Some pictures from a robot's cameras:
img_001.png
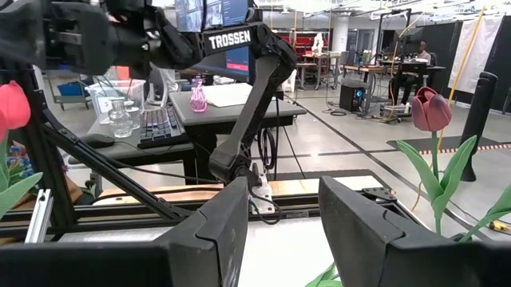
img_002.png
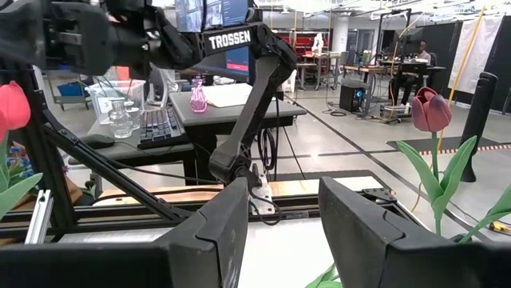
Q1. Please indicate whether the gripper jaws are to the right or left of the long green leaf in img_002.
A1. Left

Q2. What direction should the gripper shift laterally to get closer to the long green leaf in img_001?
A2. Right

